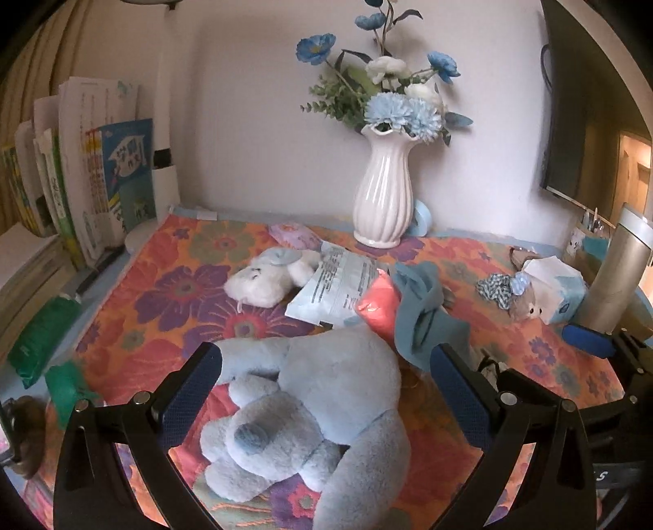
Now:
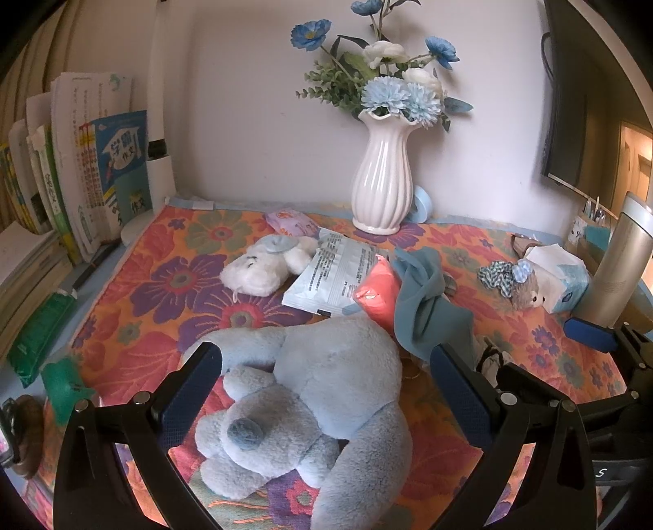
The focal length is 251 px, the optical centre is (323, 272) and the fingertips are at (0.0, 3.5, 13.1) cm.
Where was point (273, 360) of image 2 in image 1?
[277, 369]
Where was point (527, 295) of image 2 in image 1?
[524, 307]
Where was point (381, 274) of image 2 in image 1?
[382, 287]
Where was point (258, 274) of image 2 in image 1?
[262, 285]
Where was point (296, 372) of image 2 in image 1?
[300, 380]
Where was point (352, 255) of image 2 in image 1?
[354, 268]
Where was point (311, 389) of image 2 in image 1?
[314, 396]
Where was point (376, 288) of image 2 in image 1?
[377, 301]
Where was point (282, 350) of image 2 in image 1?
[286, 359]
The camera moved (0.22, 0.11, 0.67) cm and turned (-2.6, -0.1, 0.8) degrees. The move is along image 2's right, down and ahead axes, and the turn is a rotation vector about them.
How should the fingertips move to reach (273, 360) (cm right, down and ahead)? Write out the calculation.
In image 1: (277, 369)
Lens distortion: small
Without the rotation = (277, 369) rotated by (2.6, 0.1, -0.8) degrees = (279, 357)
Shift in x = 279 − 273 = 6 px, too small to triangulate
Depth ≈ 13.5 cm
Right of the camera ≈ -2.8 cm
Down from the camera ≈ 5.0 cm
Offset = (right, down, depth) − fingertips = (-2.8, 5.0, 13.5) − (0.0, 3.5, 13.1) = (-2.8, 1.5, 0.4) cm
If I closed now, would that point be between the fingertips? maybe
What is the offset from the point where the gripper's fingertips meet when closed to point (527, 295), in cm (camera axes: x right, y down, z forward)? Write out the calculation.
In image 1: (524, 307)
Lens distortion: too large to triangulate
Depth ≈ 20.5 cm
Right of the camera ≈ 22.1 cm
Down from the camera ≈ 2.5 cm
Offset = (right, down, depth) − fingertips = (22.1, 2.5, 20.5) − (0.0, 3.5, 13.1) = (22.1, -1.0, 7.4) cm
If I closed now, would that point be between the fingertips? no
